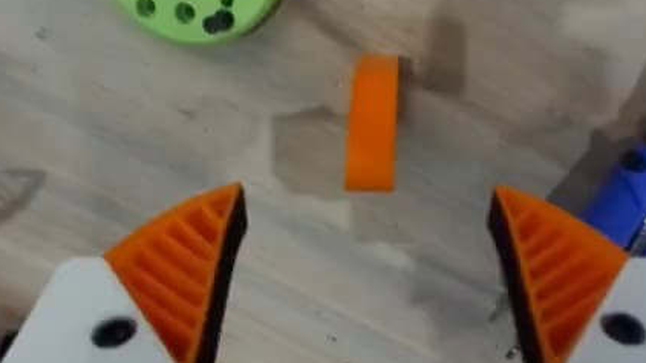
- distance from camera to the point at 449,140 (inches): 11.7
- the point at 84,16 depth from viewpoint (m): 0.299
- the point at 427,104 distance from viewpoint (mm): 292
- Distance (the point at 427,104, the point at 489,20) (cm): 5.1
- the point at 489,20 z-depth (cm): 27.3
